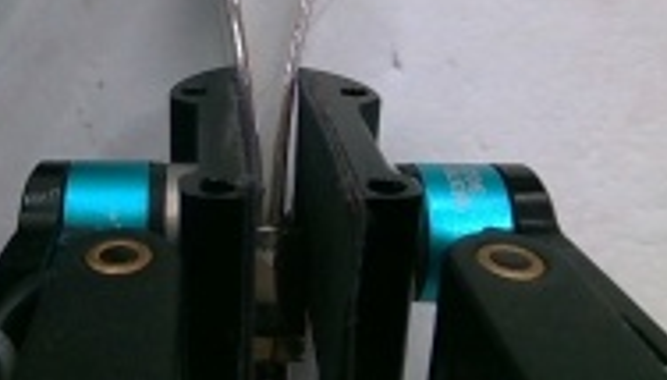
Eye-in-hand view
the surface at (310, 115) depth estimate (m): 0.091
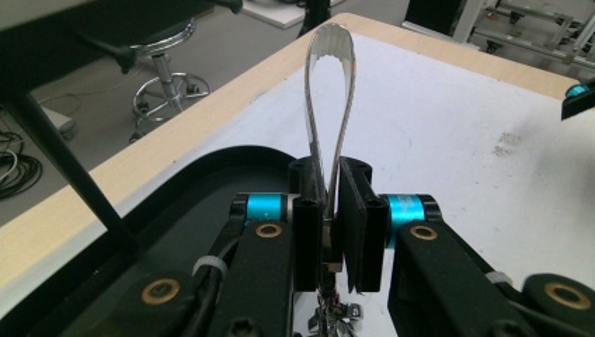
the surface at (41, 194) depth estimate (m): 1.065
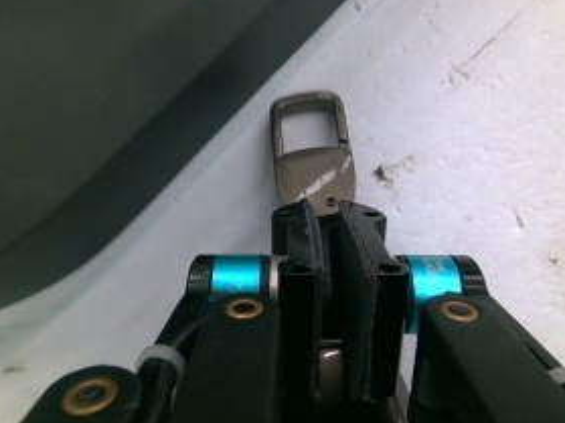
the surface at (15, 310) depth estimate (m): 0.121
